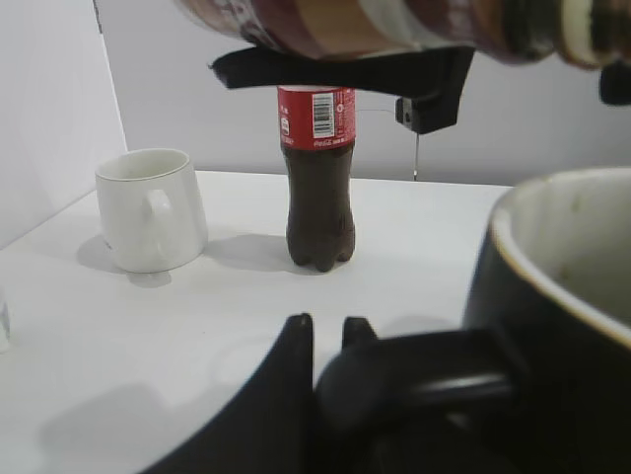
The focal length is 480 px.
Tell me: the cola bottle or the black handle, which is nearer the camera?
The black handle.

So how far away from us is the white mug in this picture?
Approximately 0.401m.

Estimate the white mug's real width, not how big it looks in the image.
Approximately 0.087m.

